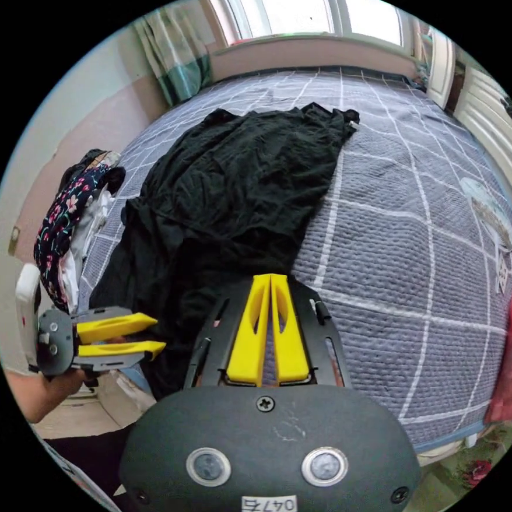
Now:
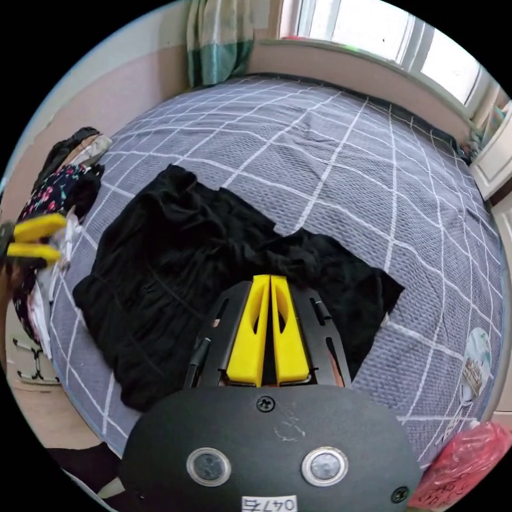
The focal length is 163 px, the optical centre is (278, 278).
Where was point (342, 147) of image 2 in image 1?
[298, 99]
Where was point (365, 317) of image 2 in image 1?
[325, 141]
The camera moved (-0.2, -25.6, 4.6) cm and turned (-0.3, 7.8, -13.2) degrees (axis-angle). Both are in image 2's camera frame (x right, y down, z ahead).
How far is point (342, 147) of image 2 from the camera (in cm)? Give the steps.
Same point in image 1: (298, 99)
Lens distortion: too large to triangulate
Depth by eye ≈ 31.6 cm
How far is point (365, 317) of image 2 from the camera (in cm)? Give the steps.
Same point in image 1: (325, 141)
Lens distortion: too large to triangulate
Depth by eye ≈ 17.5 cm
